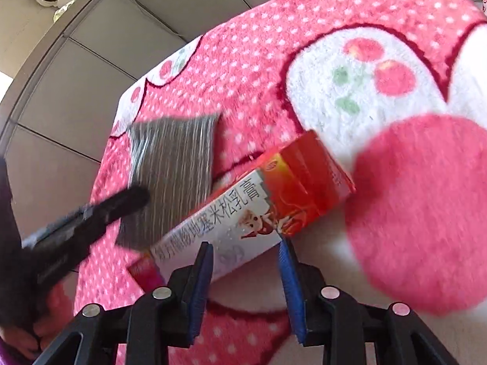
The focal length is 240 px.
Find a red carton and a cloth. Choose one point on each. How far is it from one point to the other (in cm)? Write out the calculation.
Red carton: at (295, 182), depth ≈ 12.0 cm
Cloth: at (383, 59), depth ≈ 13.3 cm
Difference in the image plane ≈ 11.2 cm
Depth difference = 13.3 - 12.0 = 1.3 cm
Distance = √(difference in the image plane² + depth difference²) = √(11.2² + 1.3²) = 11.3 cm
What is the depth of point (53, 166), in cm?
55.1
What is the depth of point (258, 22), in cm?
21.9
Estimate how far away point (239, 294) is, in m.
0.143
